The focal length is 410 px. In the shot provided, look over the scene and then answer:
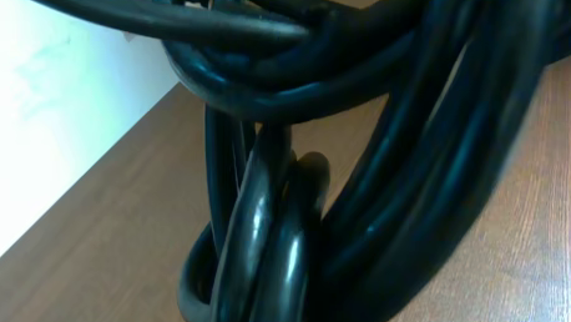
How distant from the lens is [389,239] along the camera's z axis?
2.64 inches

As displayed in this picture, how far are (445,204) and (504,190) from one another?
0.449m

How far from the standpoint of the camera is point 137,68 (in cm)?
71.8

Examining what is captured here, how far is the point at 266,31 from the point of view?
0.255 feet

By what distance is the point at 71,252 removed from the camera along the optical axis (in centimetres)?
51.5

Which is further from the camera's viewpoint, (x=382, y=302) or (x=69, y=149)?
(x=69, y=149)

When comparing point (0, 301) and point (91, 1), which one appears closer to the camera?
point (91, 1)

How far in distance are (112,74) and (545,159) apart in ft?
2.069

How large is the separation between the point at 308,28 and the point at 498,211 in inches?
16.82

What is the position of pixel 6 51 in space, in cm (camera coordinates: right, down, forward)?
(-37.2, -14.6, 51.6)

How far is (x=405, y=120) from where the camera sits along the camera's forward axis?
0.228 feet

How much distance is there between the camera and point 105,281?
1.534ft

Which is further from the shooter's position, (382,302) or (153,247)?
(153,247)

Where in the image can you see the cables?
(274,211)

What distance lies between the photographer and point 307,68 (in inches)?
3.05

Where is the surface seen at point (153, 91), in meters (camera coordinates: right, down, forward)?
(-0.250, -0.131, 0.759)

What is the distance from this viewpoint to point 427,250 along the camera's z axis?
6.5cm

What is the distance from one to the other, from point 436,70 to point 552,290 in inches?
15.23
